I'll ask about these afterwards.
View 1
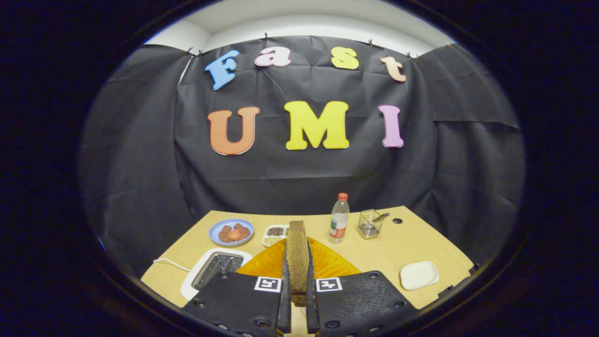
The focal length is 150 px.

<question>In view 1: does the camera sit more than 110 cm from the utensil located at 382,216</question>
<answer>no</answer>
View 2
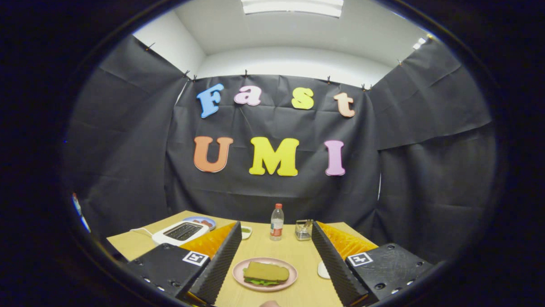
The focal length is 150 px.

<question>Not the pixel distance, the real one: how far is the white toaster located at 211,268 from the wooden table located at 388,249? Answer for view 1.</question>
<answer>57.5 cm</answer>
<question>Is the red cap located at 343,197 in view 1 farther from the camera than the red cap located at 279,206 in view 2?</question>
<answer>no</answer>
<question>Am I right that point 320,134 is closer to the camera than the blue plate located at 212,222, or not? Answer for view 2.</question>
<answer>no</answer>
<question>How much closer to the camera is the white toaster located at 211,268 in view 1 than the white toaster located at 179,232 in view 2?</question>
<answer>12.3 cm</answer>
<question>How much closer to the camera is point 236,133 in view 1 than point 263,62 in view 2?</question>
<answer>48.2 cm</answer>
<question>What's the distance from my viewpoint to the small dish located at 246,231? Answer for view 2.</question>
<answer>68.9 cm</answer>
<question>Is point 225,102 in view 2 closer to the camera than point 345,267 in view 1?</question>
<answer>no</answer>
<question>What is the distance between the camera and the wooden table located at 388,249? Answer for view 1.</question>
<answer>42.8 cm</answer>
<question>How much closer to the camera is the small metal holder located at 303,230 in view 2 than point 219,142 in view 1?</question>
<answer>13.6 cm</answer>
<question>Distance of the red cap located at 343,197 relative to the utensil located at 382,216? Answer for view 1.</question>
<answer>17.6 cm</answer>
